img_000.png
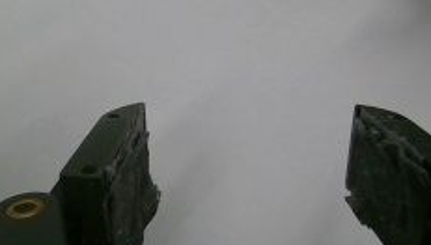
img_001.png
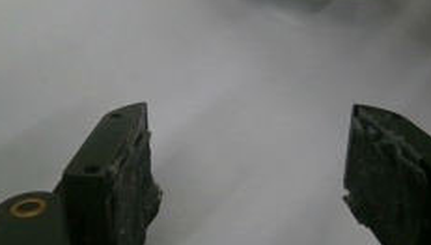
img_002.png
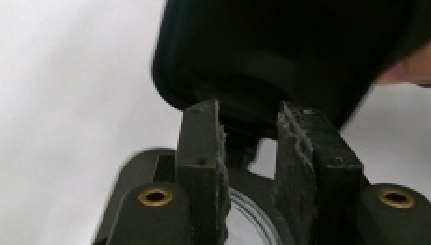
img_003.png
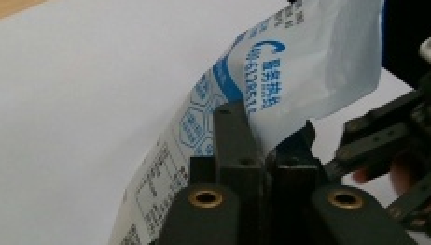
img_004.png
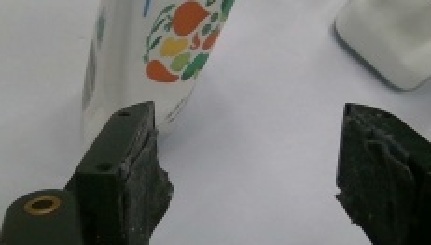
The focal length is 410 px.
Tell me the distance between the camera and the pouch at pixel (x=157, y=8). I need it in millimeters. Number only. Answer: 133
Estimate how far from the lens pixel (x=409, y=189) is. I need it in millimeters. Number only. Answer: 76
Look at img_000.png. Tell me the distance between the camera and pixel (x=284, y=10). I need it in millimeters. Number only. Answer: 208
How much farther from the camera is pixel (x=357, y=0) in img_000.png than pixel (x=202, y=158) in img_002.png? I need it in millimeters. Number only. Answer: 145
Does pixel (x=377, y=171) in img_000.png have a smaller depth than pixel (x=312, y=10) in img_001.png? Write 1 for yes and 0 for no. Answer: 1
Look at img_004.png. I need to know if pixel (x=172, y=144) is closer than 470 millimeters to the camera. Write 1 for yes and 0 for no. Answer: 1
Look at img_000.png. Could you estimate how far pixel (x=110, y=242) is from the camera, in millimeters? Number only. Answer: 68
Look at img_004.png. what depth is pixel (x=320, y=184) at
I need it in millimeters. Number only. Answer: 214
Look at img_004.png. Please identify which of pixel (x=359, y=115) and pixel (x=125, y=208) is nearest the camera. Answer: pixel (x=125, y=208)
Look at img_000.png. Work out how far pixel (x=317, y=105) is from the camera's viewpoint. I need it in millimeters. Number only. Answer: 184
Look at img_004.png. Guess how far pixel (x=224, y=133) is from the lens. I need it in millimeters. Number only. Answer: 212
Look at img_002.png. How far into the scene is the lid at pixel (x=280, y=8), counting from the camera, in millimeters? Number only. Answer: 126
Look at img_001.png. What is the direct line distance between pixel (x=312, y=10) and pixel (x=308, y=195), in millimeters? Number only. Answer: 91
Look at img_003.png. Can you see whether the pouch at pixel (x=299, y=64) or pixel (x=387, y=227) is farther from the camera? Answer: pouch at pixel (x=299, y=64)
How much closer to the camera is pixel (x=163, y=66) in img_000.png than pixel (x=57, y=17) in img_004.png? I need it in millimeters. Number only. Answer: 43
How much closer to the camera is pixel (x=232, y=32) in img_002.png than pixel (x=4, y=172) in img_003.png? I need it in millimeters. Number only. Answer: 169
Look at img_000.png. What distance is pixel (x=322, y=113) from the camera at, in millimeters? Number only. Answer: 182
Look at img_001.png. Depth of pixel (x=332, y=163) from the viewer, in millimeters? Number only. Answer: 154
